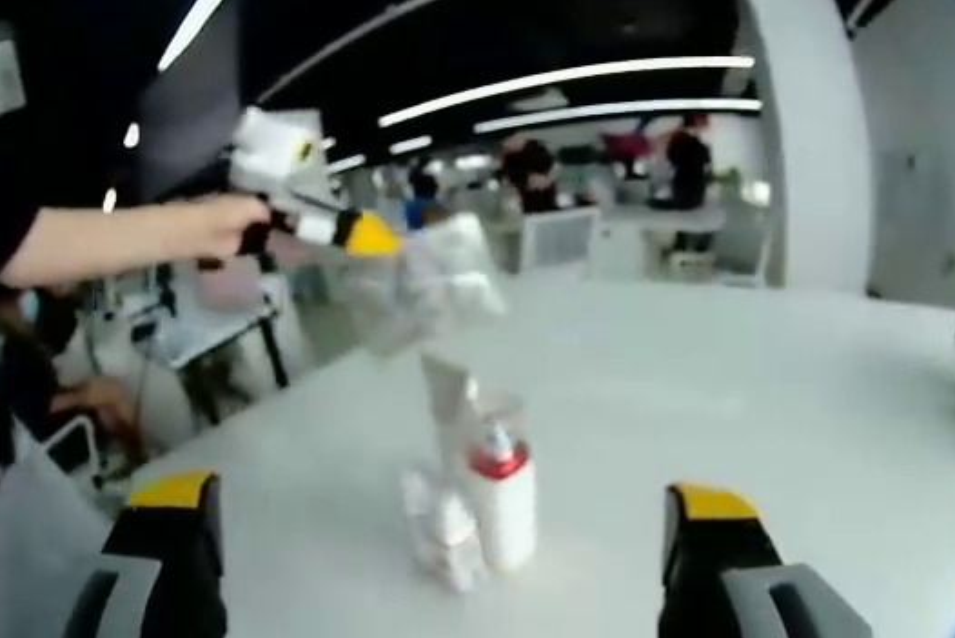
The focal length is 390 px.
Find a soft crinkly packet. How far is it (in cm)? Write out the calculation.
Position in the image: (423, 293)
Opposite edges: (353, 309), (492, 261)
Span in the image = √((492 - 353)² + (309 - 261)²) = 147 px
Real span ≈ 15.3 cm
Distance from the camera = focal length · real span / span in the image = 390 · 15.3 / 147 = 40.6 cm
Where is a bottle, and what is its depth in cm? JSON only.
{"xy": [500, 488], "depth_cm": 24.4}
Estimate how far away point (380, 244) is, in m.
0.359
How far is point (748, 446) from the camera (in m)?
0.330
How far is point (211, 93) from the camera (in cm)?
55.3
